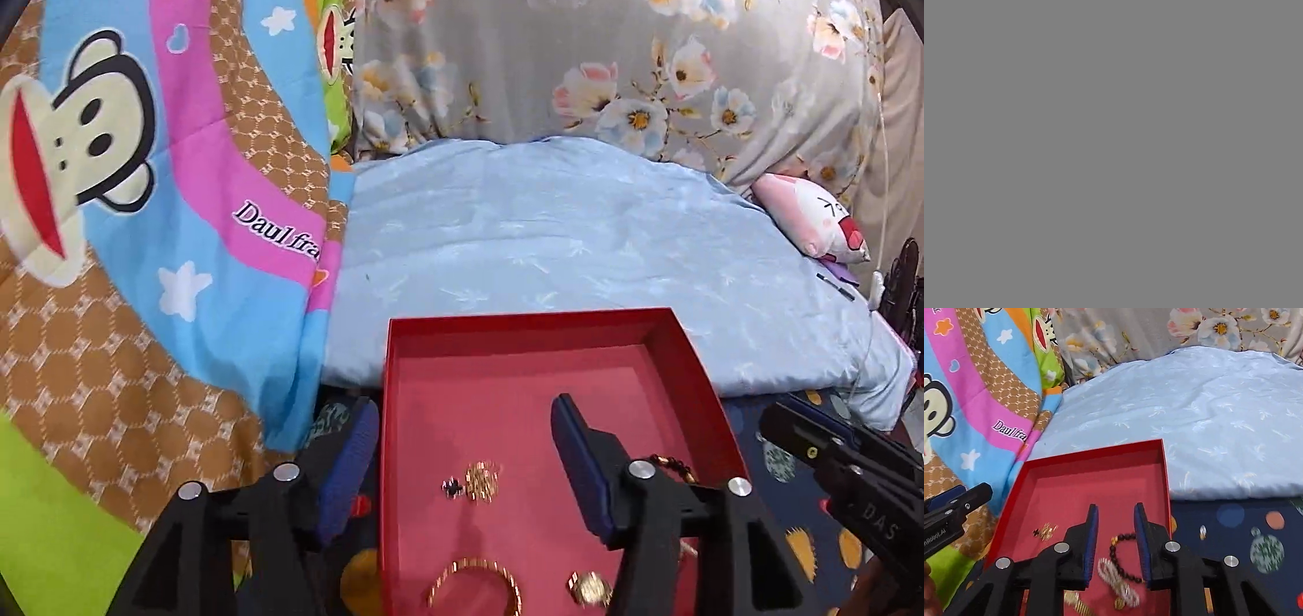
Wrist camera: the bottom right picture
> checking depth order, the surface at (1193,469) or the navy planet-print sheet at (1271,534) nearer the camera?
The navy planet-print sheet at (1271,534)
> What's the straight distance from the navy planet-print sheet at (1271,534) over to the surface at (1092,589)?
Around 9.4 inches
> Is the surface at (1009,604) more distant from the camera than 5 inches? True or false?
False
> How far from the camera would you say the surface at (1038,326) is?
Around 26.2 inches
